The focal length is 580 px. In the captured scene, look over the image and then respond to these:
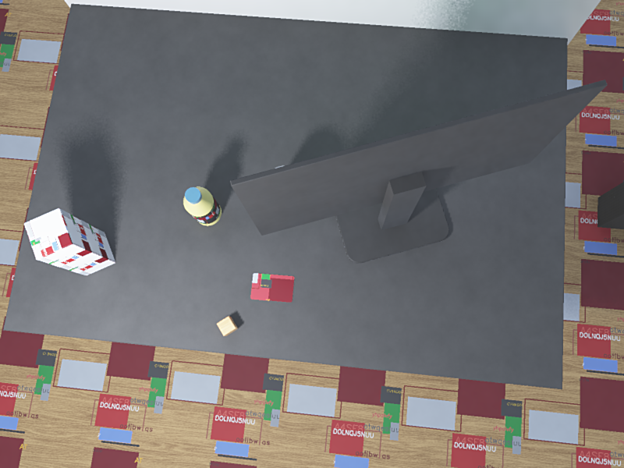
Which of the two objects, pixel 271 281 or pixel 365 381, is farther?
pixel 365 381

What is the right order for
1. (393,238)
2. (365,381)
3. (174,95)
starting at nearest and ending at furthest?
(393,238) < (174,95) < (365,381)

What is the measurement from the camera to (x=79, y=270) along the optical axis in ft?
3.85

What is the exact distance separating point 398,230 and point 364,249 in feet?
0.27

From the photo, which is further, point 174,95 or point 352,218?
point 174,95

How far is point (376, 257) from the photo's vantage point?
1.20 meters

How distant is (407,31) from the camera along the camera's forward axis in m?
1.31

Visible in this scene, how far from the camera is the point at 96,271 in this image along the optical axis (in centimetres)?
122.4

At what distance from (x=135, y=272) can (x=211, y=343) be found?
8.75 inches

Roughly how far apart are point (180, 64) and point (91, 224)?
409 millimetres

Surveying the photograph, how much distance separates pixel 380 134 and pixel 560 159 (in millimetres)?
385

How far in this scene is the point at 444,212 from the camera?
48.08 inches

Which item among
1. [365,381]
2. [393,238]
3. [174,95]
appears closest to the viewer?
[393,238]

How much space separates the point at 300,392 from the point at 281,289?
76.1cm

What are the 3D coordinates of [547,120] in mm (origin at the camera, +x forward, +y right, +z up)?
(868, 352, 169)

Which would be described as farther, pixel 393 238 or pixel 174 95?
pixel 174 95

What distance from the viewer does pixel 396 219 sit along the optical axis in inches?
45.05

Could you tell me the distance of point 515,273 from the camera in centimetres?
118.9

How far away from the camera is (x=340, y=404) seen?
1.84m

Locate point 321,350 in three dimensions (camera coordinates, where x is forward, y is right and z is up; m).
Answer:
(1.173, 0.020, -0.235)

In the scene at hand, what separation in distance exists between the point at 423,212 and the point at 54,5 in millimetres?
1742

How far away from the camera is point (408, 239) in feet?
3.94

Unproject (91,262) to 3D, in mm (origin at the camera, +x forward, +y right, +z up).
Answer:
(1161, -440, -57)
